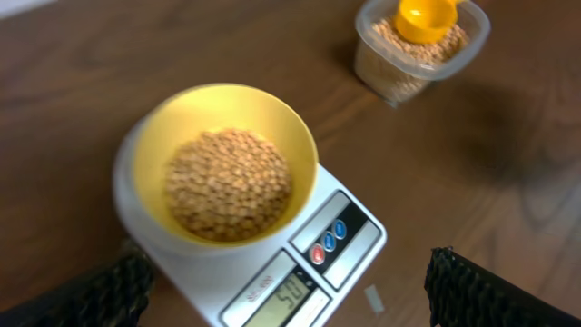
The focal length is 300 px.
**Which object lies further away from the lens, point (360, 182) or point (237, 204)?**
point (360, 182)

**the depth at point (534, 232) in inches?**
12.6

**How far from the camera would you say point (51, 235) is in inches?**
9.1

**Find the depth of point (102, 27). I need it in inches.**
13.4

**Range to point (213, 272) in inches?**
8.2

